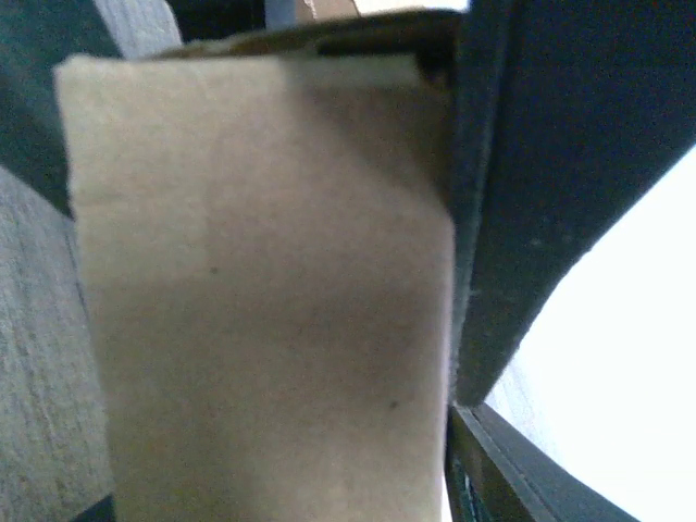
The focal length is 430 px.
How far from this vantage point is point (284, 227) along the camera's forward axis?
3.4cm

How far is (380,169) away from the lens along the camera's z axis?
1.31 inches

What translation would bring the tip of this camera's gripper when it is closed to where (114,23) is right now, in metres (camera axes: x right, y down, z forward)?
(-0.110, -0.146, 0.101)

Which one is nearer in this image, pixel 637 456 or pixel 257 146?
pixel 257 146

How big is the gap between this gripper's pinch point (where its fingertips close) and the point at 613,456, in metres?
0.628

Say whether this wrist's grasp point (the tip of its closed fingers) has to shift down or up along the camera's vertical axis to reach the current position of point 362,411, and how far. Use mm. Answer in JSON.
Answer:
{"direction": "up", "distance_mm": 20}

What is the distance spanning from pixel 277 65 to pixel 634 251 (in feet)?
2.007

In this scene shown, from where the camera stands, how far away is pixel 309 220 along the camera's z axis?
0.111 feet

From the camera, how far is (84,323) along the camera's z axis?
14.5cm

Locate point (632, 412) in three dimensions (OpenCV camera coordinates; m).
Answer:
(0.371, 0.196, 0.543)

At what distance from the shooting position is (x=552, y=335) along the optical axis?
58.3 cm

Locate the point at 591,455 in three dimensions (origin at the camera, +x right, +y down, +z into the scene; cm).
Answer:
(33.5, 26.6, 57.4)

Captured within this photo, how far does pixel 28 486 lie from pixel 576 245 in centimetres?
15.2

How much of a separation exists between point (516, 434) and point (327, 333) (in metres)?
0.052

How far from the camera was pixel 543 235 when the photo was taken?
0.110 ft

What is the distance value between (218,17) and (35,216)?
114 mm

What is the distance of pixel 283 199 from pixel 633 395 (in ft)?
2.150

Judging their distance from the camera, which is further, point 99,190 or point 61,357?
point 61,357

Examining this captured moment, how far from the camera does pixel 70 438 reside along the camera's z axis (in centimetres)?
13.0

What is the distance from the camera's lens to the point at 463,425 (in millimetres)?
75

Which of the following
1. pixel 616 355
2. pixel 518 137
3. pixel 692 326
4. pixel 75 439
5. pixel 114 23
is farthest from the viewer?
pixel 616 355

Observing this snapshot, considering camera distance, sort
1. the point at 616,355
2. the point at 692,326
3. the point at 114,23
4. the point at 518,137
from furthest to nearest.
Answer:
the point at 616,355
the point at 692,326
the point at 114,23
the point at 518,137

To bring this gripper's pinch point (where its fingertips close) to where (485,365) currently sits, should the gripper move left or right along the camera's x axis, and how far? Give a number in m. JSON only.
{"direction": "right", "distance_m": 0.016}

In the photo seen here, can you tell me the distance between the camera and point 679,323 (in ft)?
1.666

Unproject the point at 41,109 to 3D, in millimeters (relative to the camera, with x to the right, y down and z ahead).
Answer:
(-25, -13, 35)

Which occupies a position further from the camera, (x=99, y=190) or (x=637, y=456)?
(x=637, y=456)

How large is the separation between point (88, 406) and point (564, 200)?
155mm
